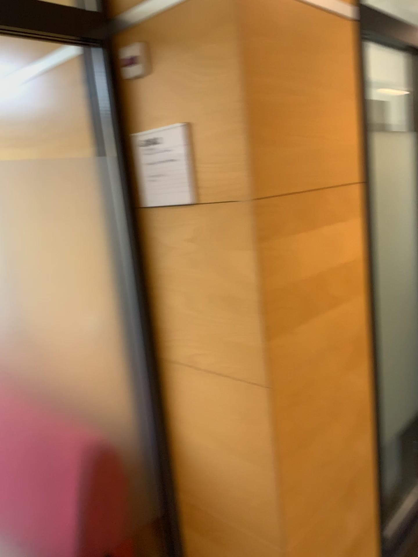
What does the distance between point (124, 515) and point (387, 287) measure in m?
1.26

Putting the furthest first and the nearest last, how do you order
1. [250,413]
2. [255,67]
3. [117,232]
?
[117,232], [250,413], [255,67]

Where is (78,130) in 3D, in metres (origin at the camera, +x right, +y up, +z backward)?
(-0.44, 0.48, -1.59)

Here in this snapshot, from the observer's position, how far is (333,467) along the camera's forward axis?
1553mm

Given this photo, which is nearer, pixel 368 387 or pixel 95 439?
pixel 95 439

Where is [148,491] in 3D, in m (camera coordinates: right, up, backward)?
(-0.21, -0.76, -1.62)

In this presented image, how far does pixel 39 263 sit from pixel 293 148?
30.2 inches

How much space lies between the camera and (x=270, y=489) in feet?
4.31

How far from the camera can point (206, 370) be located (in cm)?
139

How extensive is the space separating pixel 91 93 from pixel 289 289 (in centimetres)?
85

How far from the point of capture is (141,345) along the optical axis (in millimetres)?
1538

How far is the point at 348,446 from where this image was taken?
1626 millimetres

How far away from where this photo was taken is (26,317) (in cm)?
125

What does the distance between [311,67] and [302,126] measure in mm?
176

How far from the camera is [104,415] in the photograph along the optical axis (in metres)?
1.48

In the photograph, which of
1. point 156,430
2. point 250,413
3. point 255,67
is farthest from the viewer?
point 156,430

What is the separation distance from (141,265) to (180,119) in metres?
0.47

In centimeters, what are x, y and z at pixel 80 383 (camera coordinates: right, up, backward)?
(-38, -33, -140)

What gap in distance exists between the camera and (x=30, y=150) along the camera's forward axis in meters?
1.81

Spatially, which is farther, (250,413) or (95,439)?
(95,439)

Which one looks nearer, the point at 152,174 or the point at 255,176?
the point at 255,176

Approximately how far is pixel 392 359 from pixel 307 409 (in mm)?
639

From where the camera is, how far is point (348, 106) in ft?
4.95
